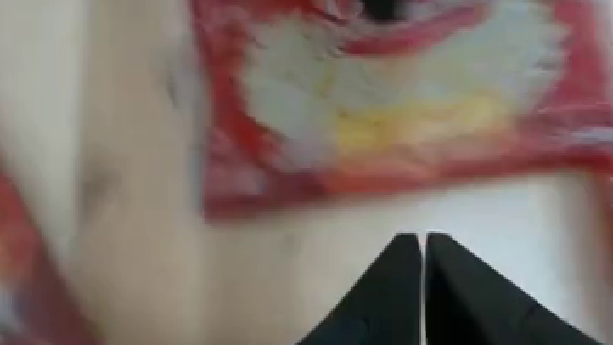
<question>From the camera's point of view, is the point at (556, 277) more than 40 centimetres away?
(A) No
(B) Yes</question>
<answer>A</answer>
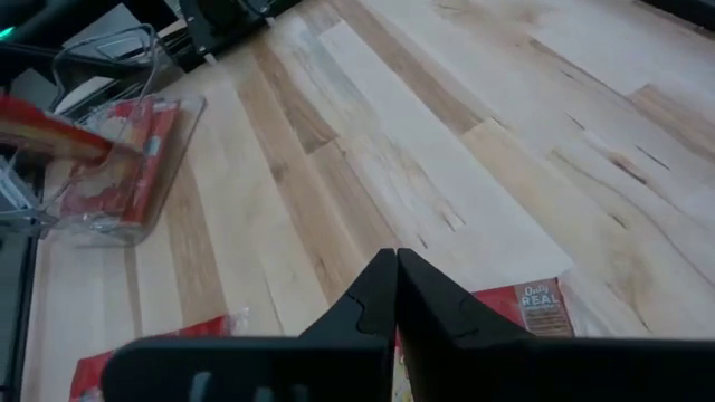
<question>From the camera's point of view, is the point at (66, 171) more than 110 centimetres away?
(A) No
(B) Yes</question>
<answer>A</answer>
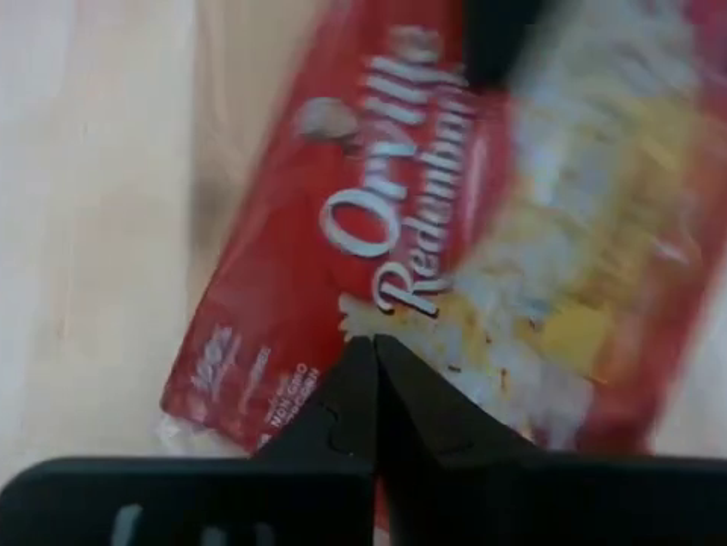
<question>From the camera's point of view, is the point at (356, 395) more than 20 centimetres away?
(A) Yes
(B) No</question>
<answer>B</answer>
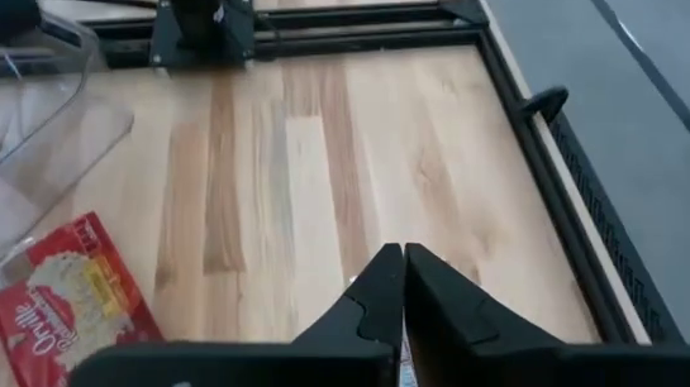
<question>From the camera's point of view, is the point at (295, 333) more than 19 centimetres away?
(A) Yes
(B) No</question>
<answer>A</answer>
